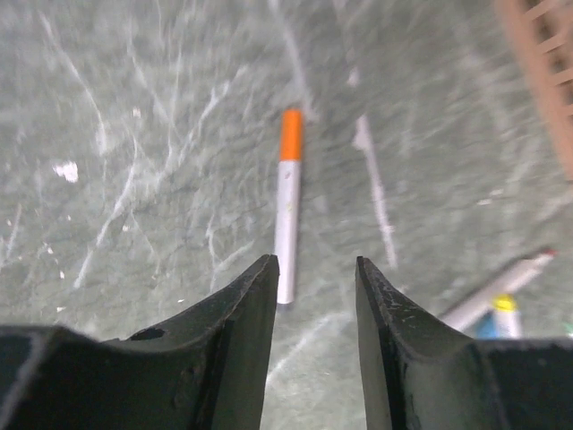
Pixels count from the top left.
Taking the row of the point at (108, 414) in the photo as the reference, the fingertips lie above it.
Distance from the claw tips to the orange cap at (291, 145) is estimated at 4.1 in.
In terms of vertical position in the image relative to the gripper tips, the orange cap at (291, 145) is further up.
